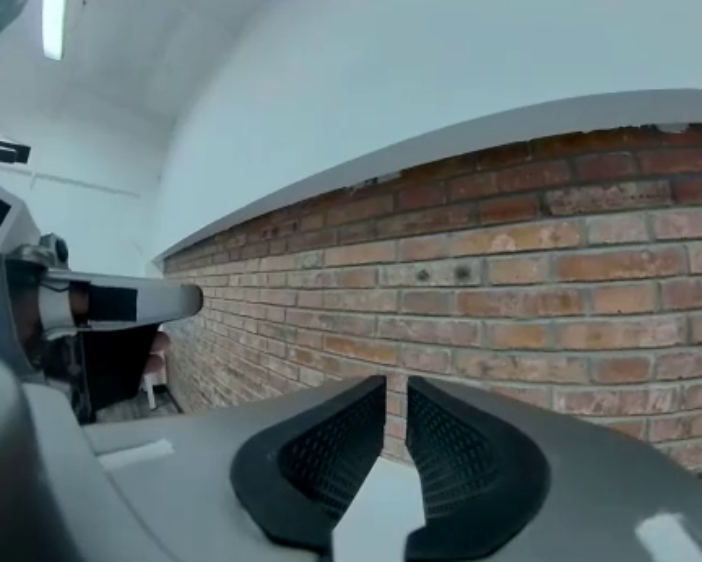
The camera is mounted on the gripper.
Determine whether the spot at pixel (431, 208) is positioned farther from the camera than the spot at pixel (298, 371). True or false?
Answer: false
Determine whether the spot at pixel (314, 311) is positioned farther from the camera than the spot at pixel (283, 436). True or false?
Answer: true
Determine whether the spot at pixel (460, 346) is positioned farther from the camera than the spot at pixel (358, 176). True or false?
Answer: false
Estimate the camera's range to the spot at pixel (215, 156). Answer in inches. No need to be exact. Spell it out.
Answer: thirty-nine inches
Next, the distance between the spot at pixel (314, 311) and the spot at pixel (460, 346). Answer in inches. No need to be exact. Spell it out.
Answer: sixteen inches
